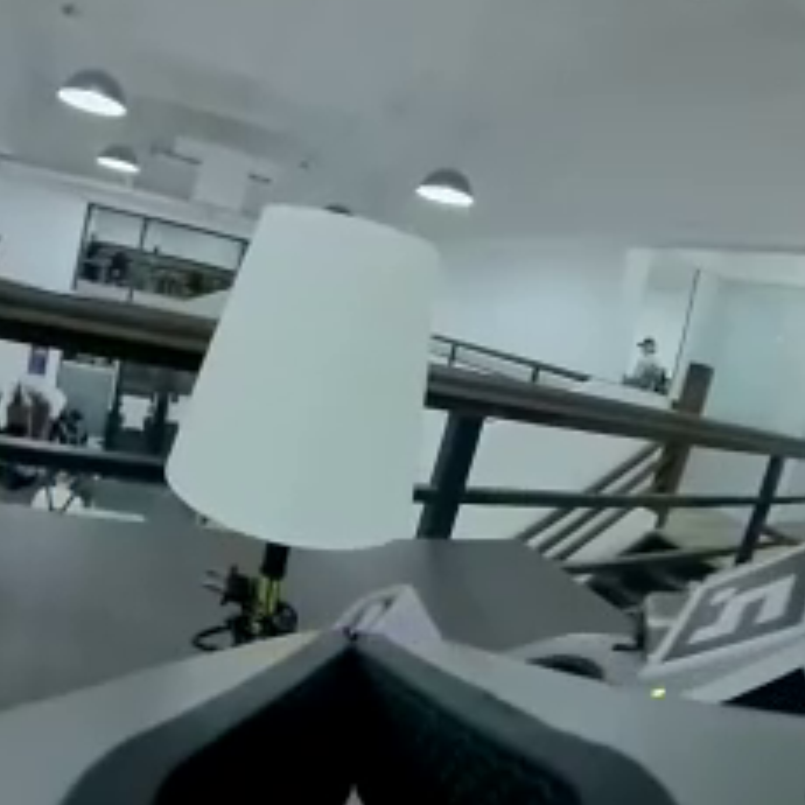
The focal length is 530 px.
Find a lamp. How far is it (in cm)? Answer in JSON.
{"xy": [327, 383], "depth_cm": 27.3}
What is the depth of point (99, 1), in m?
3.48
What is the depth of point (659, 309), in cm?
468.3
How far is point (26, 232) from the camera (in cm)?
602.8
